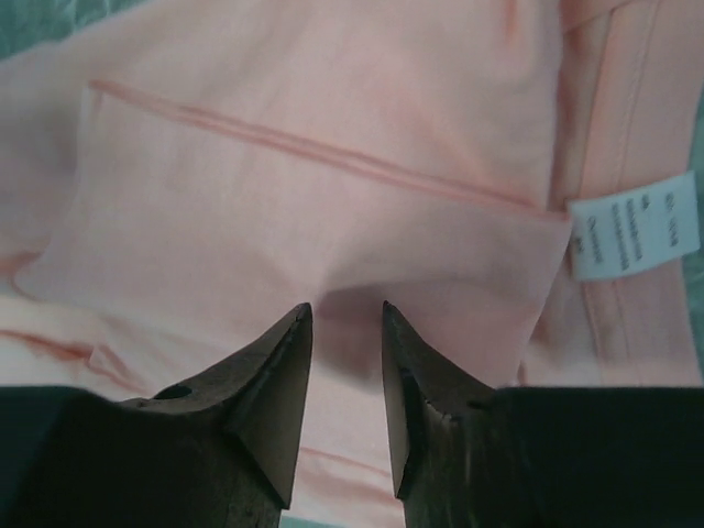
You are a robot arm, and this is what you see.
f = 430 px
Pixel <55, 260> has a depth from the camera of 18 cm.
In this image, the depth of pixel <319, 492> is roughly 22 cm.
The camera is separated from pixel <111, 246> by 17 cm.
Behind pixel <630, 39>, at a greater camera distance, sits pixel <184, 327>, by 6 cm.
